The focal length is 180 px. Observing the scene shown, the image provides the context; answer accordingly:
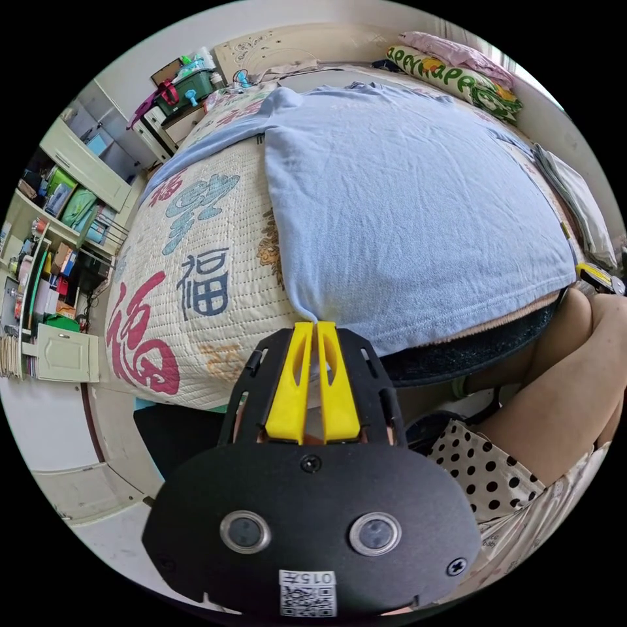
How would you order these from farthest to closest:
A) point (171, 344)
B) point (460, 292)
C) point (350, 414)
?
point (171, 344) > point (460, 292) > point (350, 414)

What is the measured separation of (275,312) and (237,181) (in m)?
0.252

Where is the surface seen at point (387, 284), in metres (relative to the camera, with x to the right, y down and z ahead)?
(0.064, -0.032, 0.160)

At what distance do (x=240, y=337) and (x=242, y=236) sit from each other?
0.421ft

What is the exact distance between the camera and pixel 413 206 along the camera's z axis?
16.8cm

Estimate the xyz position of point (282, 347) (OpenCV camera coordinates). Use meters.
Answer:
(-0.019, 0.015, 0.099)

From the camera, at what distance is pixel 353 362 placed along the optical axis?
0.089 meters

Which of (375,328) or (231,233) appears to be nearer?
(375,328)

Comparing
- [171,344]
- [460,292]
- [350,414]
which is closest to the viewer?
[350,414]

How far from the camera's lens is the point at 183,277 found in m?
0.203

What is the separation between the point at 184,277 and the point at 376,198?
258 mm

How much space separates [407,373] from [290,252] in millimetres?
170

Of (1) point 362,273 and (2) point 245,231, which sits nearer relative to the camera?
(1) point 362,273

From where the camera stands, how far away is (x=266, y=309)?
0.188m

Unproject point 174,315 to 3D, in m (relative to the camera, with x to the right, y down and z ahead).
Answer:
(-0.184, -0.006, 0.194)

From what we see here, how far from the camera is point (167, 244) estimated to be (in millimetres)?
224

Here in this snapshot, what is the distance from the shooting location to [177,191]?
27.0cm

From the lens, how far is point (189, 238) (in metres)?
0.221

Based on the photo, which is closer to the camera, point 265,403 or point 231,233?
point 265,403

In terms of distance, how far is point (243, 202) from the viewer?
0.228 meters

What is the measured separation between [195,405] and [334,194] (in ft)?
1.178

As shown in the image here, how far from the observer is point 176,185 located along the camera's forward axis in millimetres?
281

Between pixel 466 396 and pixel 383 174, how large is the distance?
771 mm
